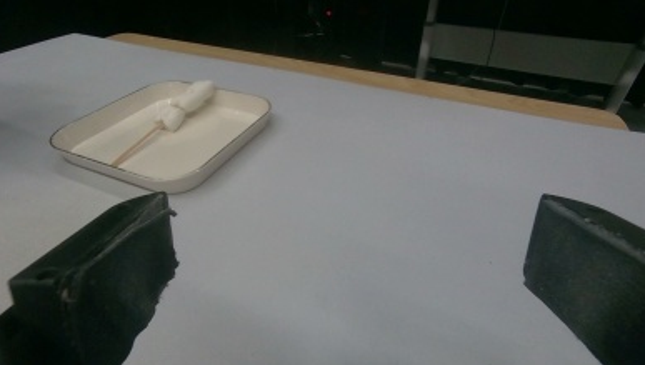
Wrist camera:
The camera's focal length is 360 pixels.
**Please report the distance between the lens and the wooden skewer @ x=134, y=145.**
Measured from the camera, the wooden skewer @ x=134, y=145 is 31.1cm away.

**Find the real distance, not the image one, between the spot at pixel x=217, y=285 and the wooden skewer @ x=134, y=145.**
The 3D distance between the spot at pixel x=217, y=285 and the wooden skewer @ x=134, y=145 comes to 17.7cm.

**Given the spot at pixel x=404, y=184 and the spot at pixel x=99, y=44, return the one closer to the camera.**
Measured from the camera, the closer of the spot at pixel x=404, y=184 and the spot at pixel x=99, y=44 is the spot at pixel x=404, y=184.

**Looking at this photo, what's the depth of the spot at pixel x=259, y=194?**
In this image, the depth of the spot at pixel x=259, y=194 is roughly 26.7cm.

